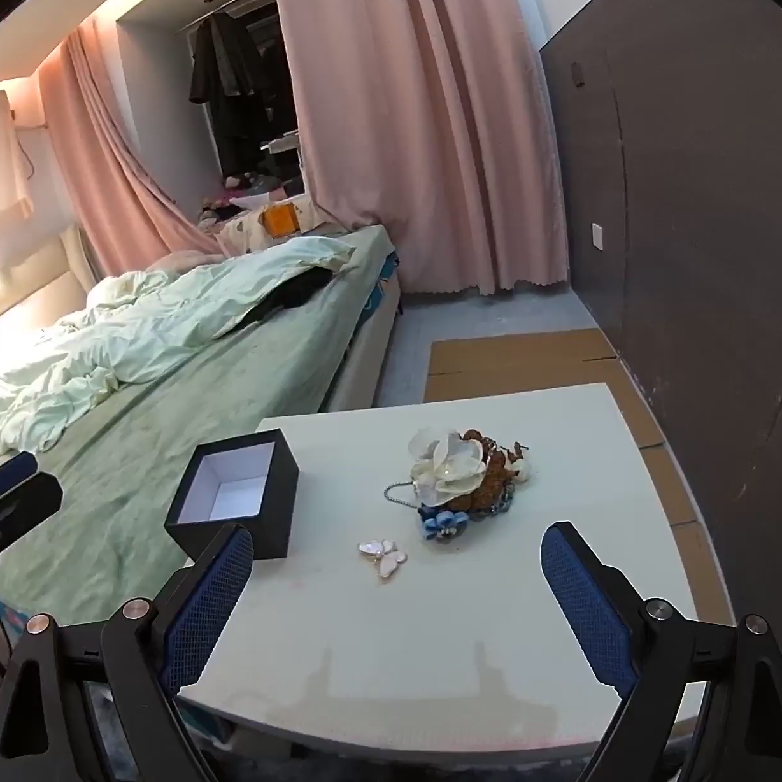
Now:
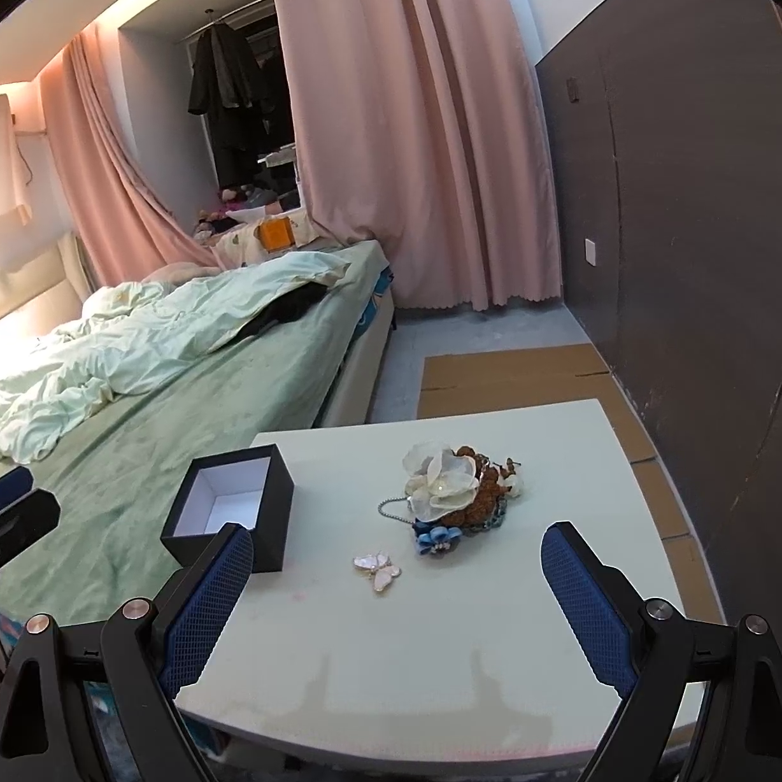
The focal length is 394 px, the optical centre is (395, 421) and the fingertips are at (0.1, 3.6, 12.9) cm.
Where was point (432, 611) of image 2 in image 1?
[438, 598]
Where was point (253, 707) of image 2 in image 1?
[258, 696]
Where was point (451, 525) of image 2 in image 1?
[458, 509]
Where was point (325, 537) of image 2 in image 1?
[329, 523]
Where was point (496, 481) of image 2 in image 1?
[503, 465]
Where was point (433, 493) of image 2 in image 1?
[439, 477]
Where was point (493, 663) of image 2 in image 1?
[496, 653]
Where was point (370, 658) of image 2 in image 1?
[375, 646]
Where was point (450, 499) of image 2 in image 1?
[456, 483]
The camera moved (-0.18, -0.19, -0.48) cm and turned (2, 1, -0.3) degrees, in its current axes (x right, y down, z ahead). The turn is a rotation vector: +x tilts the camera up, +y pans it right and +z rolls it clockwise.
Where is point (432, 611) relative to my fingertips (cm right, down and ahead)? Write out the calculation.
Match in image 1: (438, 598)
Lens distortion: too large to triangulate
Depth ~ 26.9 cm
Right of the camera ~ 2.8 cm
Down from the camera ~ 14.2 cm
Offset = (right, down, depth) - fingertips = (2.8, 14.2, 26.9) - (0.1, 3.6, 12.9) = (2.7, 10.6, 14.0) cm
Between the fingers? no
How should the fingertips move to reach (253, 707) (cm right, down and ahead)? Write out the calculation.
Match in image 1: (258, 696)
Lens distortion: too large to triangulate
Depth ~ 21.7 cm
Right of the camera ~ -10.4 cm
Down from the camera ~ 20.9 cm
Offset = (right, down, depth) - fingertips = (-10.4, 20.9, 21.7) - (0.1, 3.6, 12.9) = (-10.5, 17.3, 8.8) cm
Between the fingers? no
